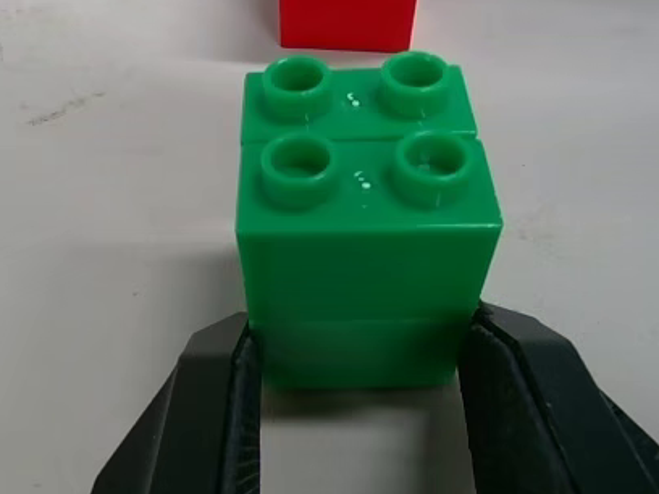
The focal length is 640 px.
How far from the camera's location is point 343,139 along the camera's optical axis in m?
0.091

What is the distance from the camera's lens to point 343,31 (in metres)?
0.156

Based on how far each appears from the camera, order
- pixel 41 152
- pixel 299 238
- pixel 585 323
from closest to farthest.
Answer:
pixel 299 238, pixel 585 323, pixel 41 152

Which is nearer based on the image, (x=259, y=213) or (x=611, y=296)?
(x=259, y=213)

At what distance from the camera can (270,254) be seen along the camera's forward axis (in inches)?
3.22

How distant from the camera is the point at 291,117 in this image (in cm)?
9.3

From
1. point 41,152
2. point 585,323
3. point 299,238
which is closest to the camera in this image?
point 299,238

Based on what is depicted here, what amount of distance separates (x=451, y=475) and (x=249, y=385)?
0.032m

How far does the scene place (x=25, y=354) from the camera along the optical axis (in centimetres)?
10.1

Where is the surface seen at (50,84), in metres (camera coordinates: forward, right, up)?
(0.150, -0.066, 0.038)

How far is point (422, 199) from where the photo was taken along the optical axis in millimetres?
81

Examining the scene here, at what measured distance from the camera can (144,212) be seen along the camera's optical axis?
0.122 meters

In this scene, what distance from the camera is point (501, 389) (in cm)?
8.2

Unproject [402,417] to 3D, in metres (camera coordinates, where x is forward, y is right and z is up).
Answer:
(0.093, 0.011, -0.025)

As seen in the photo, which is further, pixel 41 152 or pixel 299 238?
pixel 41 152

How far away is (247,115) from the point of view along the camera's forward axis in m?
0.096

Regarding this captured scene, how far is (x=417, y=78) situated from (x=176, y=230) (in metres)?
0.051

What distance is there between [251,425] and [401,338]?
0.026m

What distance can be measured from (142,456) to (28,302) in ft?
0.167

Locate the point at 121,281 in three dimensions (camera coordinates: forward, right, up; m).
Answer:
(0.110, -0.036, -0.006)

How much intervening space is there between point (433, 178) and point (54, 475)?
68 millimetres
